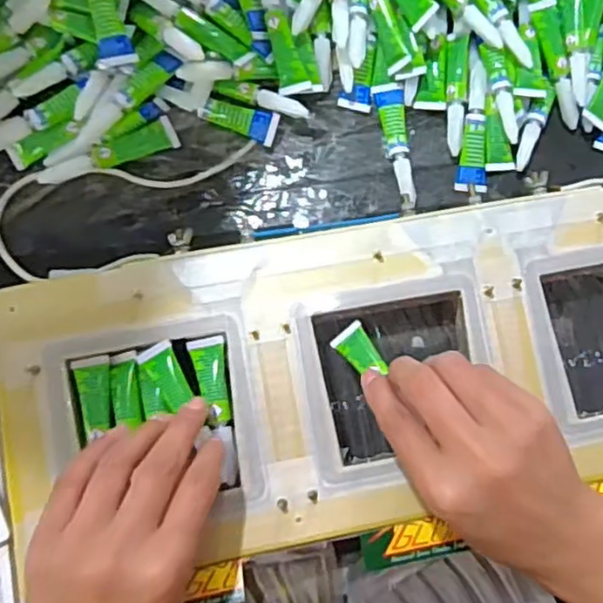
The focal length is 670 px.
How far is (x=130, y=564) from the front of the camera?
0.296 meters

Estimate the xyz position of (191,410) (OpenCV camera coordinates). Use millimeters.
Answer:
(-53, 57, 361)

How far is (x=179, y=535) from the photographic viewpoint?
306mm

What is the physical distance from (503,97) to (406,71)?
6.4cm

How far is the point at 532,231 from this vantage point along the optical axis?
381 millimetres

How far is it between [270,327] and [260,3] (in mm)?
198

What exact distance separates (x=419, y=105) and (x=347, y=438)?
21.9cm

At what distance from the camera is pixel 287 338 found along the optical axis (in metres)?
0.383

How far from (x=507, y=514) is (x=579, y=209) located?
19.4 cm

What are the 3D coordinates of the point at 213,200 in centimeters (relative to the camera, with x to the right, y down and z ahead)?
(-5.0, -6.3, 43.8)

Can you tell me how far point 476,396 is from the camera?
294 mm

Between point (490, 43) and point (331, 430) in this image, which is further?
point (490, 43)

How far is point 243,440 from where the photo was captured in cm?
37.6

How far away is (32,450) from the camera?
0.383 metres

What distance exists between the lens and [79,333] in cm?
39.4

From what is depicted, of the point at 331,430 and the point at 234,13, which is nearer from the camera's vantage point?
the point at 331,430

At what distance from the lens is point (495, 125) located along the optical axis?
1.382 feet

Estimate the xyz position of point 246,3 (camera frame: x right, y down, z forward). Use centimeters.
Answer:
(-2.9, -18.0, 42.1)

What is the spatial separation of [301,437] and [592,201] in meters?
0.220

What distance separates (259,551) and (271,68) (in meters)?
0.286
